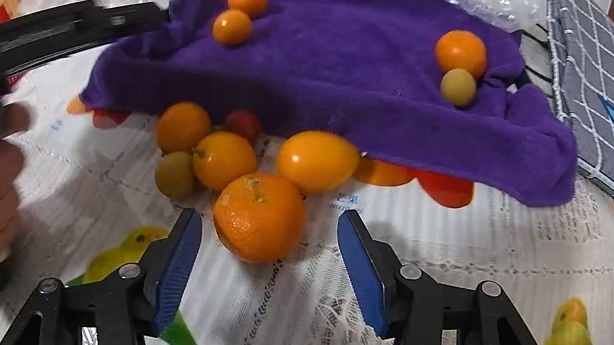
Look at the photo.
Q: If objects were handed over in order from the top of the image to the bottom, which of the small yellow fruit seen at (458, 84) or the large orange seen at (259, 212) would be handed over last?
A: the large orange
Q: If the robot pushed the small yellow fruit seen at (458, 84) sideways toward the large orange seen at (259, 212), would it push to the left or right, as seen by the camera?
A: left
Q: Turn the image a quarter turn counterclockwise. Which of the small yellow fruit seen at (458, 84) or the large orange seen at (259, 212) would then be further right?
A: the large orange
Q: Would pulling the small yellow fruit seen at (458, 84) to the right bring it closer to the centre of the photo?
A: no
